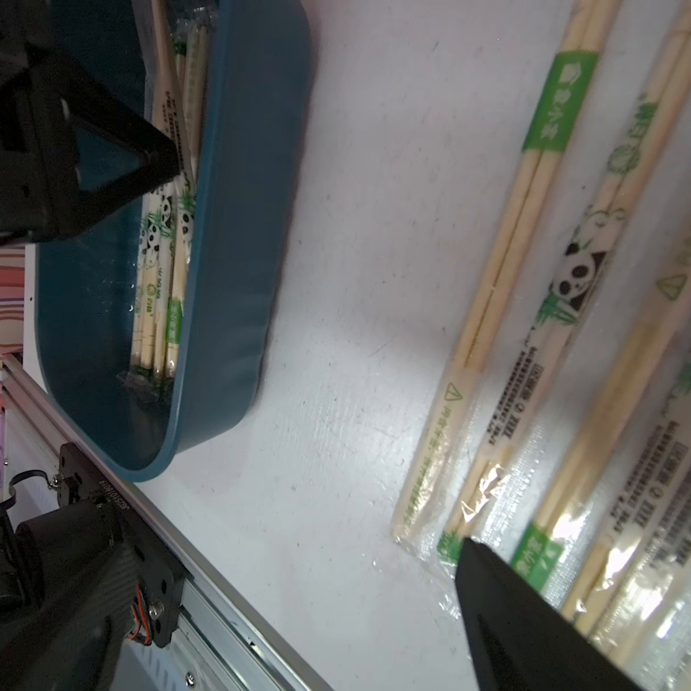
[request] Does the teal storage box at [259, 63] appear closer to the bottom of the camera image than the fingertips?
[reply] No.
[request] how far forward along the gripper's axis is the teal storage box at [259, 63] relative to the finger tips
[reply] 0.119 metres.
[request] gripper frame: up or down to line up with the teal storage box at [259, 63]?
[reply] Up.
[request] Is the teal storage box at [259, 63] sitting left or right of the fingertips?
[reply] Left.
